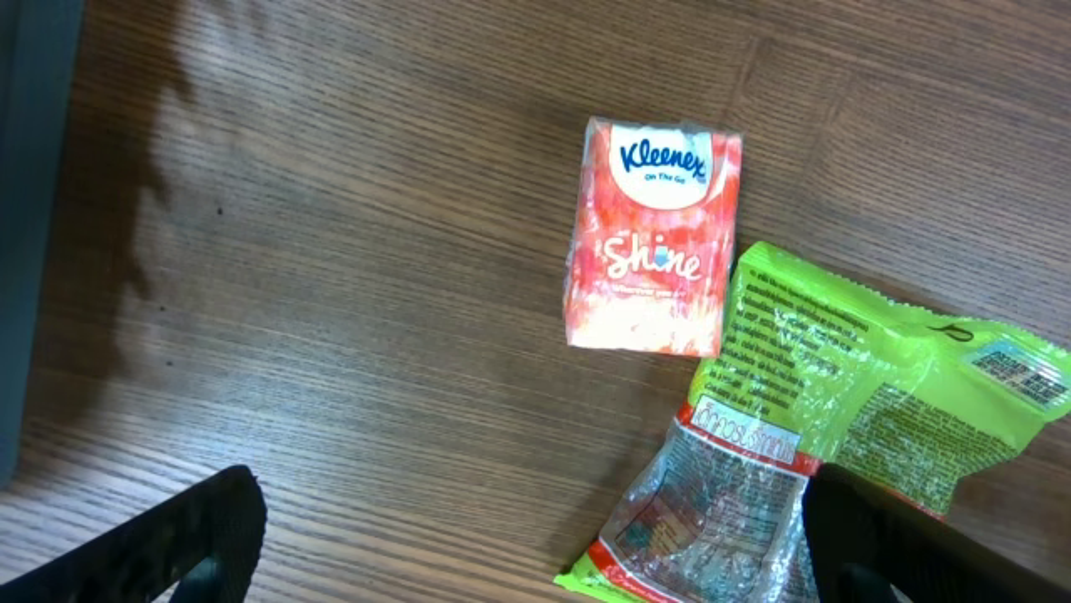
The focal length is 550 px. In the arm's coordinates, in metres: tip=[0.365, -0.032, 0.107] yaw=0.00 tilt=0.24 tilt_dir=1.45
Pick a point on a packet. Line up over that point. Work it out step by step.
Packet: at (660, 181)
Going straight down, the gripper lands at: (525, 322)
Gap right in the picture ≈ 0.042 m
Gap up in the picture ≈ 0.054 m
Picture right, in the arm's axes = (cos(yaw), sin(yaw)) = (cos(0.00), sin(0.00)) = (1.000, 0.000)
Picture up, in the arm's axes = (-sin(yaw), cos(yaw)) = (0.000, 1.000)
Move = gap right × picture right + gap up × picture up = 0.042 × (1.000, 0.000) + 0.054 × (0.000, 1.000) = (0.042, 0.054) m
Goal = tip + move = (0.365, -0.032) + (0.042, 0.054) = (0.407, 0.022) m
Distance to move = √(0.042² + 0.054²) = 0.068 m
Lined up to begin with (within 0.02 m)? 0.068 ≥ 0.02, so no
